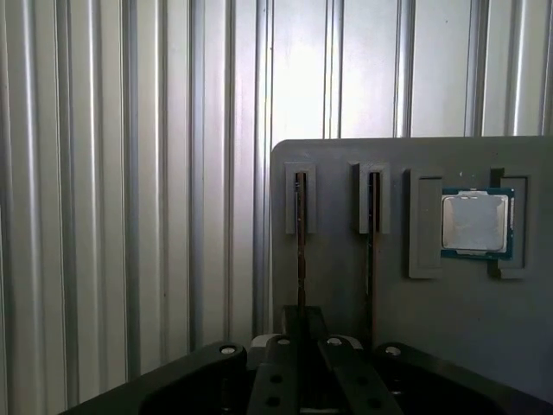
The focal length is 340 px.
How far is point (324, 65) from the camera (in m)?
0.191
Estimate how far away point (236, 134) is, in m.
0.196
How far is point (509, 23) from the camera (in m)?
0.184
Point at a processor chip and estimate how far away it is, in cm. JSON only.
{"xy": [477, 215], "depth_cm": 17.6}
